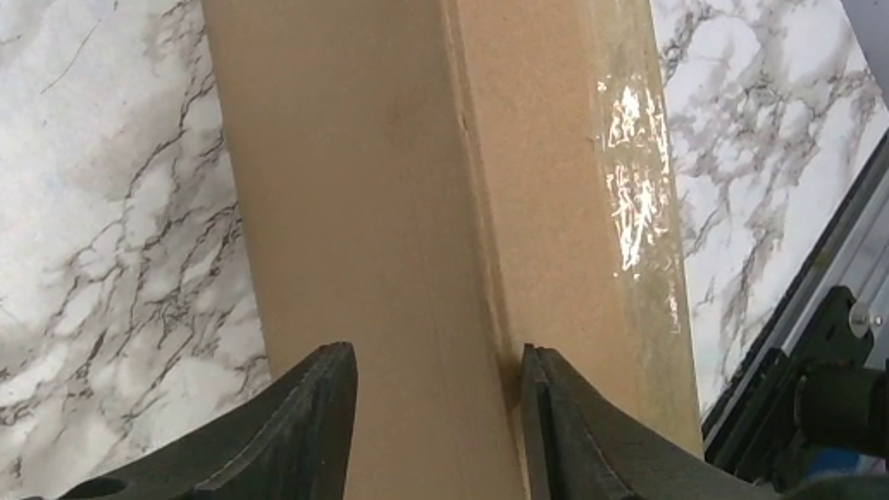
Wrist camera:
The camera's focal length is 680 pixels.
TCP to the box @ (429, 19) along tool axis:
57 mm
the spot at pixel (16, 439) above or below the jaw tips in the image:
below
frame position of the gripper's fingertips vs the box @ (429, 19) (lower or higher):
lower
